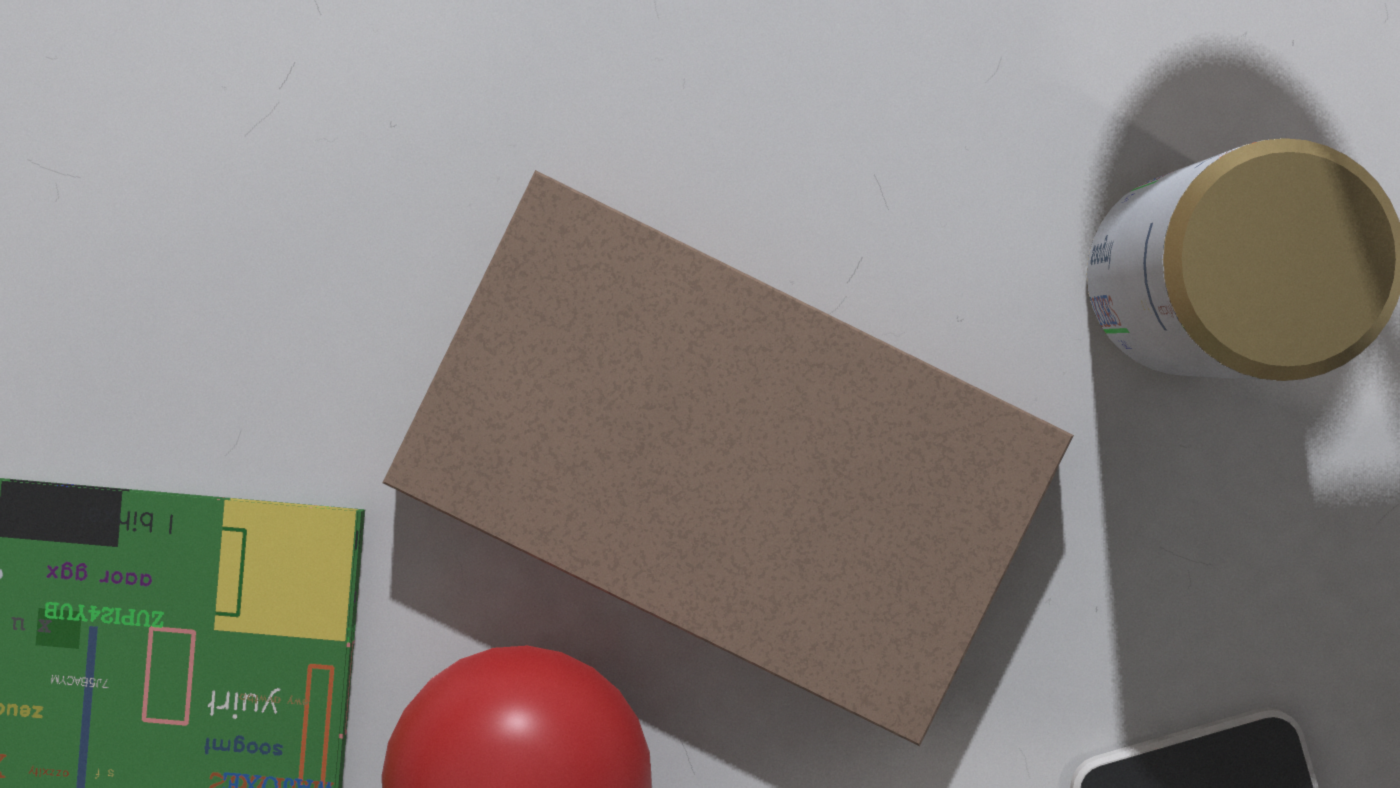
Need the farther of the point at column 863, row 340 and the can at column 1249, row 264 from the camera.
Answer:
The point at column 863, row 340.
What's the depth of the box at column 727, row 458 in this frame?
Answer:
Roughly 26.2in.
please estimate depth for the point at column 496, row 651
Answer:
Roughly 25.8in.
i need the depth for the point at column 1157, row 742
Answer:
Roughly 27.3in.
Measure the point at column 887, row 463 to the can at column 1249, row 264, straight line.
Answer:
Roughly 5.5in.
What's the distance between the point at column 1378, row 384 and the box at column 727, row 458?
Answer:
Roughly 8.6in.
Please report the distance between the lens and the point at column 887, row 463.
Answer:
Roughly 26.2in.
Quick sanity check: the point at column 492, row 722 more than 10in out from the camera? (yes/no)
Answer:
Yes.
